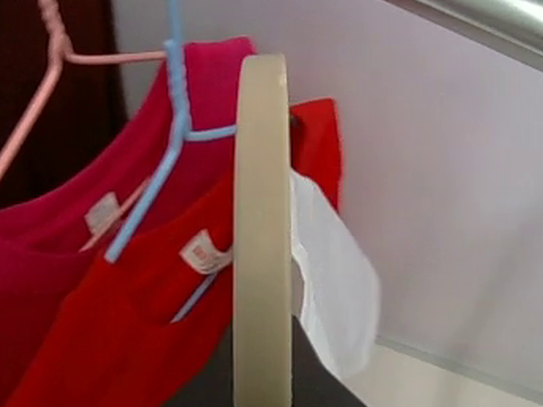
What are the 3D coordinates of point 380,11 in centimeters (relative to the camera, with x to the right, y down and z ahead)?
(8.6, -15.0, 49.9)

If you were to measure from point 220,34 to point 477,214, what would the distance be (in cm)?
29.0

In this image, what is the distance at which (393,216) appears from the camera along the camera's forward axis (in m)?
0.623

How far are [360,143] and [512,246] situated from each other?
18.0 centimetres

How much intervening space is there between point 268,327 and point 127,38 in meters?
0.561

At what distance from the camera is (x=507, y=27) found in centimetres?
17.5

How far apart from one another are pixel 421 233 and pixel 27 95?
1.265 ft

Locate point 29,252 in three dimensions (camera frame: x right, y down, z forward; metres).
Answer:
(-0.118, 0.024, 0.301)

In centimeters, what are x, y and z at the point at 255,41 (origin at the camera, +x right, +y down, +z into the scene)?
(-1.4, -14.0, 55.4)

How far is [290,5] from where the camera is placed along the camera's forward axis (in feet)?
1.712

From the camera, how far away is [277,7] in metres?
0.527

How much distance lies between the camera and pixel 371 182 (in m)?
0.607

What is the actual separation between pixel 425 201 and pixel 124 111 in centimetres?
31.8

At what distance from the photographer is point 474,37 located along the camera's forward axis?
7.23 inches

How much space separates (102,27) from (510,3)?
0.452 meters

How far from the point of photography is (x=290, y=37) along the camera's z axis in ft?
1.769

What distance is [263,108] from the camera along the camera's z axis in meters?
0.095

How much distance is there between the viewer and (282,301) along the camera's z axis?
0.082 m
